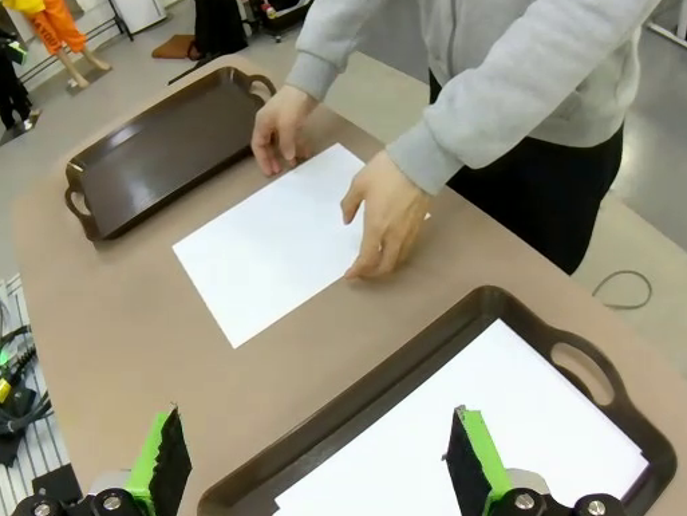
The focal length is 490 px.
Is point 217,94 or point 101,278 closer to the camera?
point 101,278

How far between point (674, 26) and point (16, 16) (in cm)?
474.9

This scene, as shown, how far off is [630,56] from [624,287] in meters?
1.150

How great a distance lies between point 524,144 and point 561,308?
0.302m

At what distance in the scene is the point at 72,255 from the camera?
2.290 ft

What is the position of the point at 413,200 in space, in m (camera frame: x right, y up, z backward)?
(0.073, 0.061, -0.504)

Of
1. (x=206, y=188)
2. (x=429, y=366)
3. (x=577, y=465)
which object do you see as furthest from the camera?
(x=206, y=188)

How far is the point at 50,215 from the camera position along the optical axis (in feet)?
2.558

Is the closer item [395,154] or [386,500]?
[386,500]

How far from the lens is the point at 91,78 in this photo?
10.686 feet

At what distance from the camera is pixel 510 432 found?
424 mm

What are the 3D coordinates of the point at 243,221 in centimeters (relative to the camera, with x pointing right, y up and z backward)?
(-14.0, 5.1, -66.7)

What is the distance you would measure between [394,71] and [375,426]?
2.321 meters

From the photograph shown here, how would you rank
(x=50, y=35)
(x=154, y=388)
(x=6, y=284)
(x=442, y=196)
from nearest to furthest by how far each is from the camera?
(x=154, y=388) < (x=442, y=196) < (x=6, y=284) < (x=50, y=35)

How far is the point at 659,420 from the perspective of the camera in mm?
398

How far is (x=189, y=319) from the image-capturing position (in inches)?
22.75

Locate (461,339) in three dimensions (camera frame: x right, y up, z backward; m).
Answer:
(0.124, -0.085, -0.494)

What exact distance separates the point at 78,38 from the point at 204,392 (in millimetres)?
3577

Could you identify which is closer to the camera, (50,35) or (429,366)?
(429,366)

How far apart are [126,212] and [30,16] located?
10.190ft

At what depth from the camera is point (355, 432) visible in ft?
1.483

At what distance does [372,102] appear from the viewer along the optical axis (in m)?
2.280

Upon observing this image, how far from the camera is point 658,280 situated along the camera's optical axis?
1.431 m
